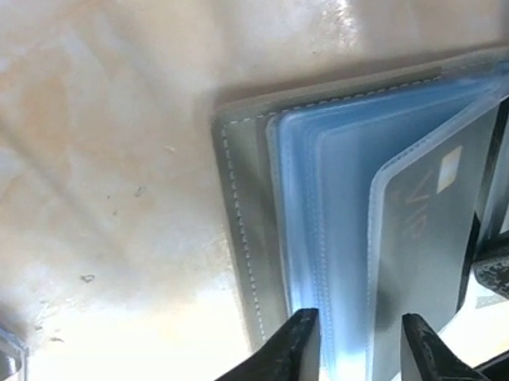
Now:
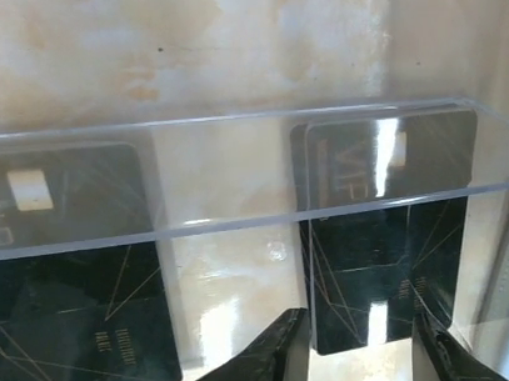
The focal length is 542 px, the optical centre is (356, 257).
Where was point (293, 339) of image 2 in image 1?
on the gripper
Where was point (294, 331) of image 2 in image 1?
on the gripper
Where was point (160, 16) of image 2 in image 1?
out of view
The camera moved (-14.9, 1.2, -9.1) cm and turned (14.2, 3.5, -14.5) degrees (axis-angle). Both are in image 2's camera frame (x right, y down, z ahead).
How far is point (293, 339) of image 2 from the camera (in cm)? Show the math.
Same point in image 1: it moves with the camera, so can't triangulate
Depth by eye ≈ 12.2 cm
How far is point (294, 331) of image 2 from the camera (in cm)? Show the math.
Same point in image 1: it moves with the camera, so can't triangulate
Depth by eye ≈ 12.6 cm
